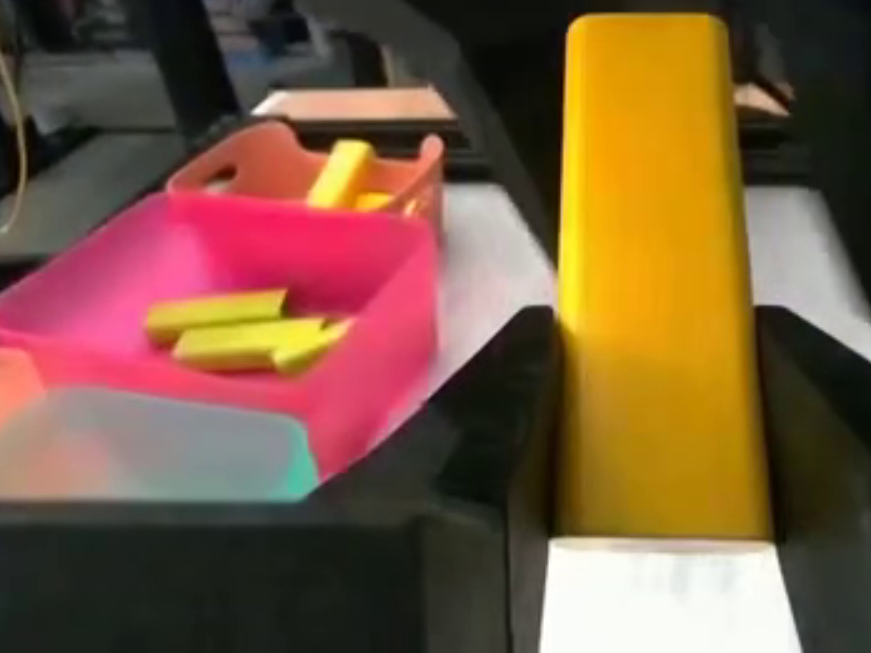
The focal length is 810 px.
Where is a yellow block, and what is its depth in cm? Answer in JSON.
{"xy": [654, 253], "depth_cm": 10.5}
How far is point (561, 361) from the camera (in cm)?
9.9
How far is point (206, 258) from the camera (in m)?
0.471
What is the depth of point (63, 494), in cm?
31.6
